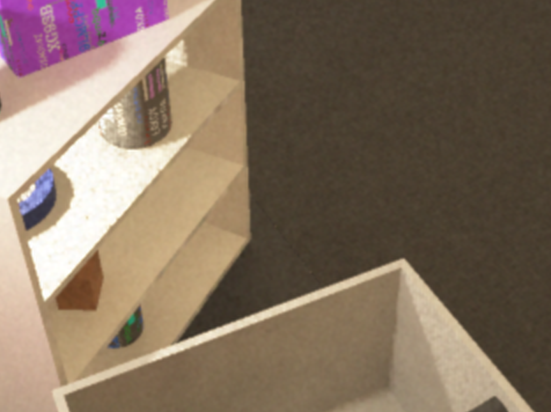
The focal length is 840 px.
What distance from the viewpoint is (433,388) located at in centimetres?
96.9

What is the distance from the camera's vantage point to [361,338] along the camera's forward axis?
99.6cm

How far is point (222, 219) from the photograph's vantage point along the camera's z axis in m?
1.255

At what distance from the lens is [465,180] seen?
2.338 meters

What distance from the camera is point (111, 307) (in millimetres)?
979

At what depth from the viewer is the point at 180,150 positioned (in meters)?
0.966

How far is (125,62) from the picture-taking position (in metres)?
0.838

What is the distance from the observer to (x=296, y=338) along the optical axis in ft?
3.074

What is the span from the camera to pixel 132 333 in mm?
1102

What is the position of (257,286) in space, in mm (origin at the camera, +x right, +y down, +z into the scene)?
(-27, 112, 1207)
